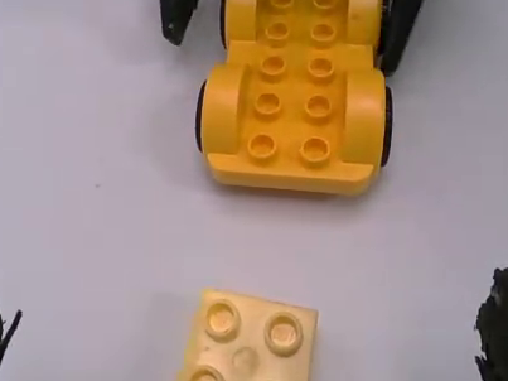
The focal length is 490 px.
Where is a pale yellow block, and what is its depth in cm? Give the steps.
Location: (243, 361)
Endpoints: (182, 358), (309, 375)
Span in pixels = sqrt((309 - 182)**2 + (375 - 358)**2) = 128 px
Real span ~ 3.2 cm
Depth = focal length * real span / span in pixels = 490 * 3.2 / 128 = 12.2 cm
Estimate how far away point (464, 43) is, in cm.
19.5
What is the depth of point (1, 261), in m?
0.165
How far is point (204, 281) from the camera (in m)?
0.154
